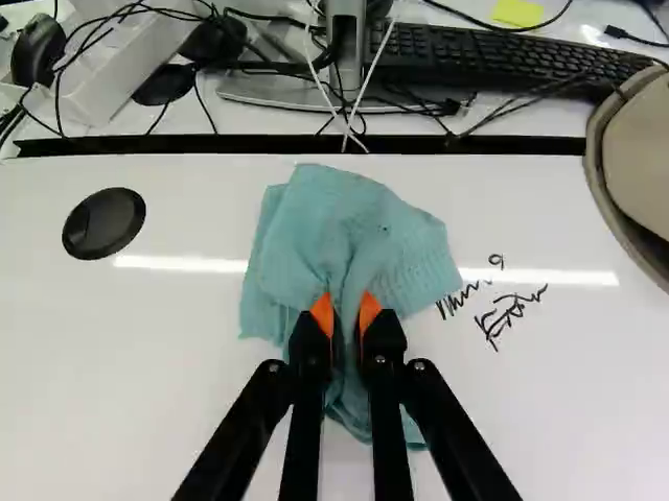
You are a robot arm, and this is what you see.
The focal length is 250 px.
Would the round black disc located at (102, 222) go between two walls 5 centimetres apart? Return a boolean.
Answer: False
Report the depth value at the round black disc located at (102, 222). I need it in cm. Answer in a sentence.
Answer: The camera is separated from the round black disc located at (102, 222) by 26.4 centimetres.
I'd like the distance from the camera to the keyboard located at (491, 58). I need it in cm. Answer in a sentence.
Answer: The keyboard located at (491, 58) appears at a camera distance of 30.8 centimetres.
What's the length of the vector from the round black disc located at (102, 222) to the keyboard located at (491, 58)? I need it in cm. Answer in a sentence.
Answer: The estimated distance from the keyboard located at (491, 58) to the round black disc located at (102, 222) is 49.8 centimetres.
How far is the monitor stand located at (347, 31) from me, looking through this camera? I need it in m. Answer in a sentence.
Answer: The distance from the camera to the monitor stand located at (347, 31) is 0.259 metres.
